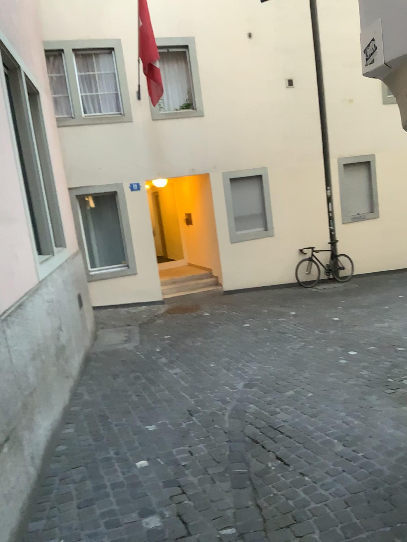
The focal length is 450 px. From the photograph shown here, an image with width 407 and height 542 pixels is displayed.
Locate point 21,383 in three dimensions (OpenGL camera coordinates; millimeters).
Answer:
(-1188, -775, -2967)

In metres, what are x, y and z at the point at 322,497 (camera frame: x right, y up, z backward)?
(0.65, -1.26, -2.46)

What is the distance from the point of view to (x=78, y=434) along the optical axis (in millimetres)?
3611

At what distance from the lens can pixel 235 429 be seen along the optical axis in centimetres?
345

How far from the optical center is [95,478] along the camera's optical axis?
9.59 ft

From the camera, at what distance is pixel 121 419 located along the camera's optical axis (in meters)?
3.84

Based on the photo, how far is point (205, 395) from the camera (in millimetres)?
4207

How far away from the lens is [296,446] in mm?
3053

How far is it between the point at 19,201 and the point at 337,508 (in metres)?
3.19

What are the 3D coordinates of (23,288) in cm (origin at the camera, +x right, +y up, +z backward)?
(-135, -17, -340)

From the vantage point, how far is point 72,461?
3164mm

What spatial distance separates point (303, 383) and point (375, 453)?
145 centimetres

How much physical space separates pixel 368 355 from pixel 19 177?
390cm

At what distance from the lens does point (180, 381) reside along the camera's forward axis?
468cm

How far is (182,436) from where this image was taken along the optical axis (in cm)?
343

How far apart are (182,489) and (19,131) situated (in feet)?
13.1
